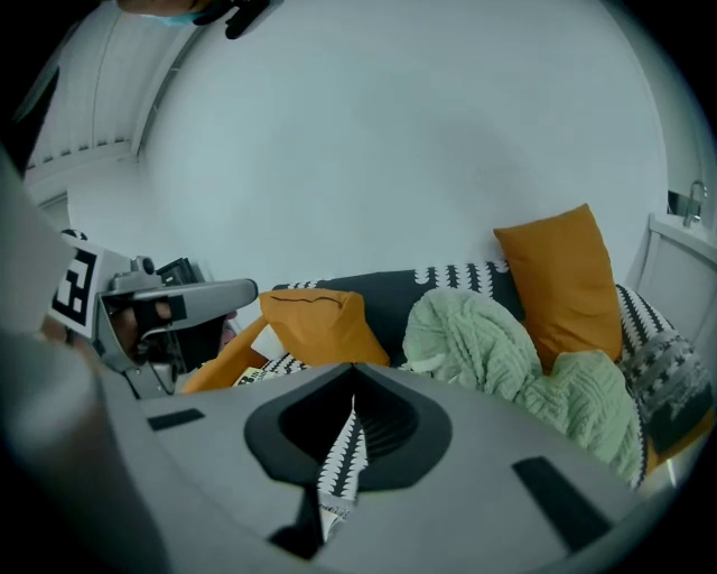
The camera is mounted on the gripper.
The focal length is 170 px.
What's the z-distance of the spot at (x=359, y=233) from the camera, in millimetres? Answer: Somewhere near 617mm.
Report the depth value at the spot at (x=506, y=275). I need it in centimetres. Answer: I'd say 43.0cm.
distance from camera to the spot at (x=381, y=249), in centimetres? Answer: Somewhere near 61.5cm.
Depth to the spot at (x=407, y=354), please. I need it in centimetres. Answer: That's 49.7cm.
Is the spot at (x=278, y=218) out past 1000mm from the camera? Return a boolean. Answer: False
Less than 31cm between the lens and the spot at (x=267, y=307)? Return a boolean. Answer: False
